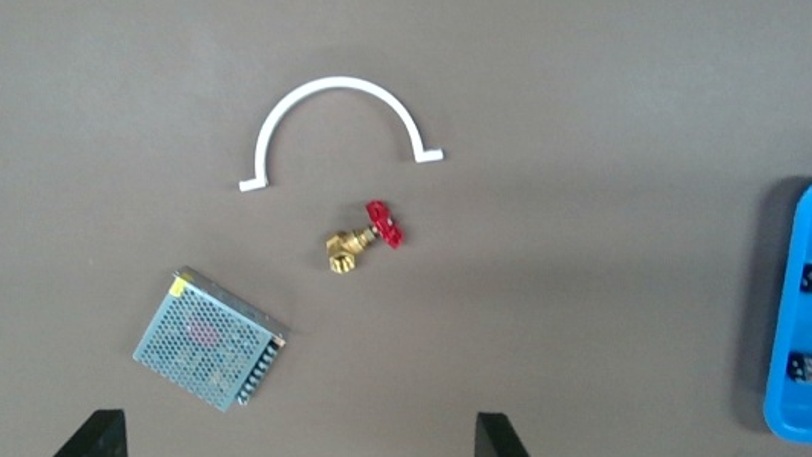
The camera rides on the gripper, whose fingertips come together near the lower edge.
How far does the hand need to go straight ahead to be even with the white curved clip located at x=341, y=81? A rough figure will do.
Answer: 0.41 m or so.
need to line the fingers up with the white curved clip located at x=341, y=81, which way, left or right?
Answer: I'm going with right.
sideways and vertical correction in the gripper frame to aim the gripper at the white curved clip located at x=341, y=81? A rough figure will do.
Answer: Shift 0.01 m to the right and 0.16 m up.
